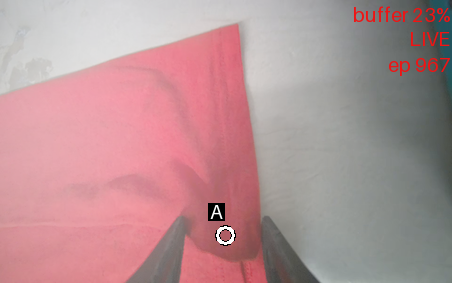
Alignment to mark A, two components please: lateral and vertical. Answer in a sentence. Move 0.1 inches right and 0.4 inches down to align with mark A.
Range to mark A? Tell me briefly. Somewhere near 4.1 inches.
